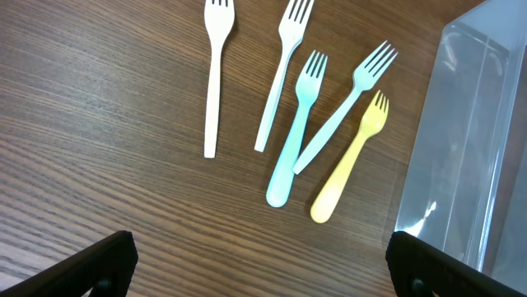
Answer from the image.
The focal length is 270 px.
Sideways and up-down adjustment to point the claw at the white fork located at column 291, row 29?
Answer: Right by 29 millimetres, up by 62 millimetres.
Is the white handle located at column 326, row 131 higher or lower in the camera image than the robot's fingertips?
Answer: Higher.
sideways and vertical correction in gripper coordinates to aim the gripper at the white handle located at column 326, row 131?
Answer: Right by 64 millimetres, down by 32 millimetres.
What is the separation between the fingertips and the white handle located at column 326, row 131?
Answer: Approximately 195 millimetres.
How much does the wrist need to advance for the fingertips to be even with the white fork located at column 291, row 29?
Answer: Approximately 229 millimetres.
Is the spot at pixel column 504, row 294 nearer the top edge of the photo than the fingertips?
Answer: No.
